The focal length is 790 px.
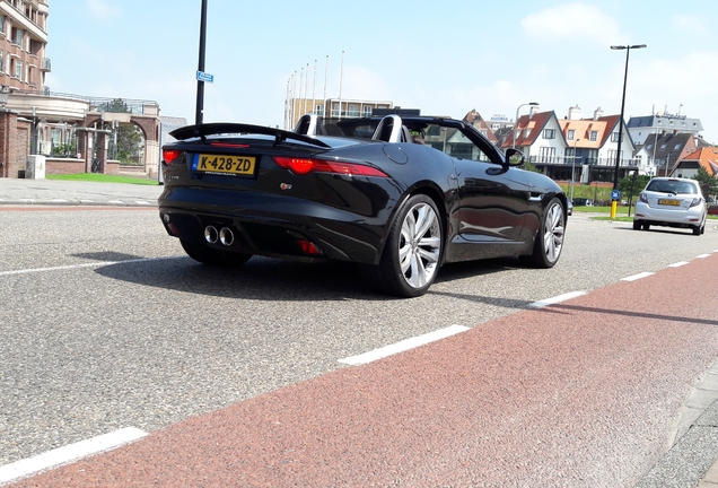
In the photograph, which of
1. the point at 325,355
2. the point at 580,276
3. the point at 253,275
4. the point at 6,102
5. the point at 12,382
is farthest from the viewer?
the point at 6,102

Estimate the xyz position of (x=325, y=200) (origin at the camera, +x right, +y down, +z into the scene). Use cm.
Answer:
(-22, -28, 520)

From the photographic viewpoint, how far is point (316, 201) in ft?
17.0

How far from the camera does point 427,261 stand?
5980 mm

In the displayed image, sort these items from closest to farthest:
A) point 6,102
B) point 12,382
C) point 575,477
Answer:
point 575,477 → point 12,382 → point 6,102

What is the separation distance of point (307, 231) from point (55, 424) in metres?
2.62

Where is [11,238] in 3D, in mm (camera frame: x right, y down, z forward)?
(-3481, -51, 7969)

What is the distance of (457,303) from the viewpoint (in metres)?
5.80

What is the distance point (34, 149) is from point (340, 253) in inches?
1319

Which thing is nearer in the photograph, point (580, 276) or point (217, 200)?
point (217, 200)

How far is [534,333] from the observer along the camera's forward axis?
4.91 m

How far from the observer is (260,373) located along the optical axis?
3.56 m

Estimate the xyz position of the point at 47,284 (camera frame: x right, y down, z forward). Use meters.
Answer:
(-2.11, 0.27, 5.40)

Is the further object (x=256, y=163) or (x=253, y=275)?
(x=253, y=275)

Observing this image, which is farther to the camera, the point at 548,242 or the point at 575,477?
the point at 548,242

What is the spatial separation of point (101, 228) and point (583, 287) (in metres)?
5.81

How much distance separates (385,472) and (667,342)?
305 cm

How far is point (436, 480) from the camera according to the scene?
249 centimetres

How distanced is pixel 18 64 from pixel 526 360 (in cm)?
7070

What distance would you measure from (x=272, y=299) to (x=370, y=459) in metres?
2.81

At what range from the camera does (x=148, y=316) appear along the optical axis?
14.9 ft

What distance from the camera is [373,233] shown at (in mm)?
5348

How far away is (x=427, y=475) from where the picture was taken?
253 centimetres
